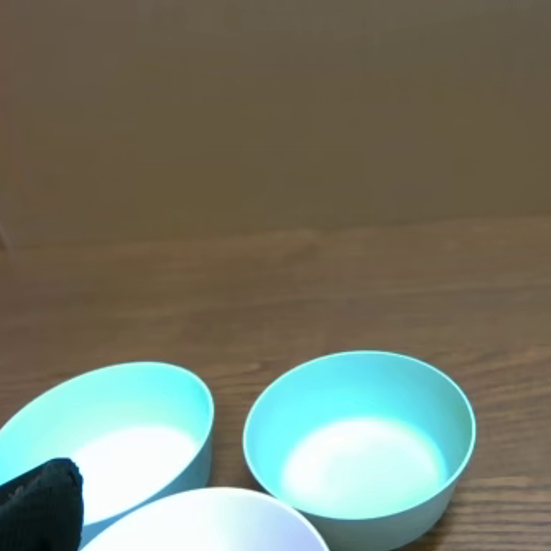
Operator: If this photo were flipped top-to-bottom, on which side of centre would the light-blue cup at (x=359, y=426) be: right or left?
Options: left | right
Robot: right
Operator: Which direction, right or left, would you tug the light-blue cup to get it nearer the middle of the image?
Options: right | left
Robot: left
